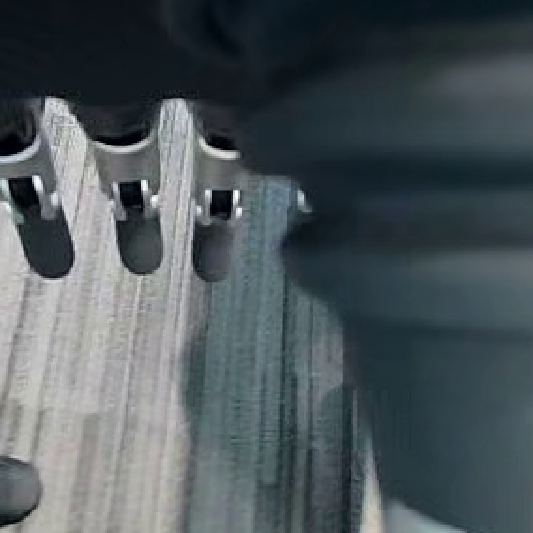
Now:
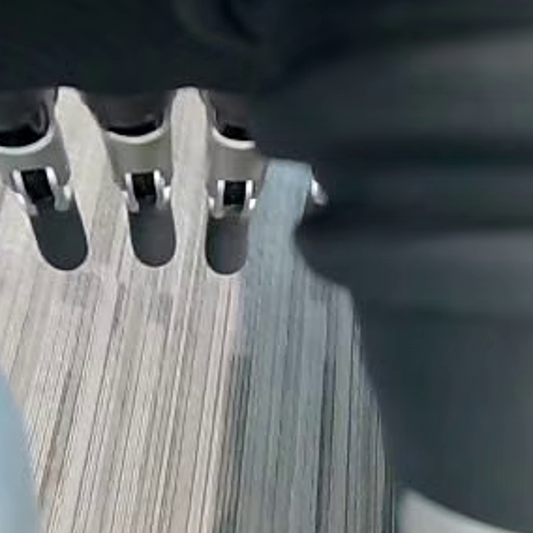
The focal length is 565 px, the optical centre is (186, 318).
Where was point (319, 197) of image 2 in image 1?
on the gripper
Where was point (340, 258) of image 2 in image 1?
on the gripper
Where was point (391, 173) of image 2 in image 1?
on the gripper
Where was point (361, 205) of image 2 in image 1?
on the gripper
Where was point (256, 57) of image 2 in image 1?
on the gripper
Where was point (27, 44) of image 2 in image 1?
on the gripper
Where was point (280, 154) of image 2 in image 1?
on the gripper
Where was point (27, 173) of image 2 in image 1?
on the gripper
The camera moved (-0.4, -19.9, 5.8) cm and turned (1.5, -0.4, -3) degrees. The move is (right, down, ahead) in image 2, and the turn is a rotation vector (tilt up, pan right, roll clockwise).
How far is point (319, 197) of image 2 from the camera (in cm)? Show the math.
In image 1: it moves with the camera, so can't triangulate
Estimated depth ≈ 7.3 cm
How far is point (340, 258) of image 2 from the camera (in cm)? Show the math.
In image 1: it moves with the camera, so can't triangulate
Estimated depth ≈ 6.7 cm
